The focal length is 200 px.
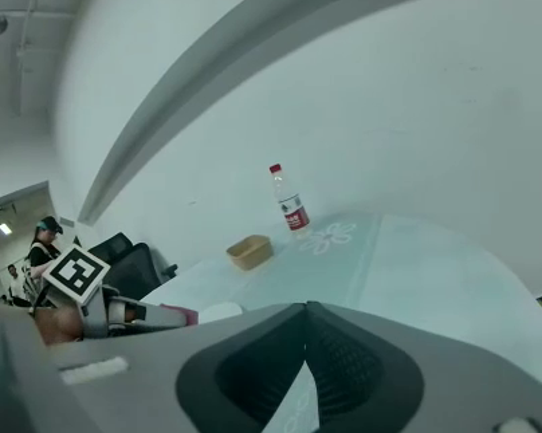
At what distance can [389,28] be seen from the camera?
40.8 cm

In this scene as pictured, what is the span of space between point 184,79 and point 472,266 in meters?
1.110

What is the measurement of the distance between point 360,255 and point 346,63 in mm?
590

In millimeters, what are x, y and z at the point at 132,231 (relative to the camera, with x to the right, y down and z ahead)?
(-1207, 132, 1641)

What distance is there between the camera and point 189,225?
1172 millimetres

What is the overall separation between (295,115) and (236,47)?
0.389m

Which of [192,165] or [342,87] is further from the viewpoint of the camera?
[192,165]

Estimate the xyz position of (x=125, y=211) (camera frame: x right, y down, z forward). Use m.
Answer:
(-1.236, -0.036, 1.585)

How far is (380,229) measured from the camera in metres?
0.414

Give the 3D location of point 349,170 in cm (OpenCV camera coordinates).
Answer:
(26.2, -15.5, 63.7)

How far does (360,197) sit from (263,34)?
709mm

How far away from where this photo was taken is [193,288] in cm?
60.1

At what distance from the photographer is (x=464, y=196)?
0.467 meters

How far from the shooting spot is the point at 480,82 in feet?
1.077

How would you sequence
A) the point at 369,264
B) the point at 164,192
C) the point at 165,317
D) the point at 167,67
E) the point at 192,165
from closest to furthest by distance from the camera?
the point at 165,317, the point at 369,264, the point at 167,67, the point at 192,165, the point at 164,192

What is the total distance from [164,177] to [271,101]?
798mm

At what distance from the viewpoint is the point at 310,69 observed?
0.577 metres

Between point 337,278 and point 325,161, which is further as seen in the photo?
point 325,161

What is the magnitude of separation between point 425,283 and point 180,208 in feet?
3.944

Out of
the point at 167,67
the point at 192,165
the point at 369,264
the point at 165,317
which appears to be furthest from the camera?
the point at 192,165

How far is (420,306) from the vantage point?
0.188m

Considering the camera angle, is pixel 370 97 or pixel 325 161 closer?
pixel 370 97

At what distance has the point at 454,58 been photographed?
0.346m
